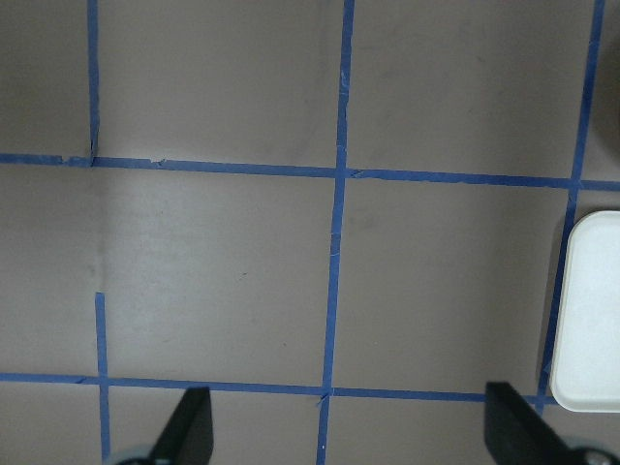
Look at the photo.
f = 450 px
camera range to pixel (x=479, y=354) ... 49.3 centimetres
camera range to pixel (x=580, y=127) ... 44.9 centimetres
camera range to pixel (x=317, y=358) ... 49.4 centimetres
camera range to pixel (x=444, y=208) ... 46.4 centimetres
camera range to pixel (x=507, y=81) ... 44.0 centimetres
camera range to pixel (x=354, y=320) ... 48.6 centimetres
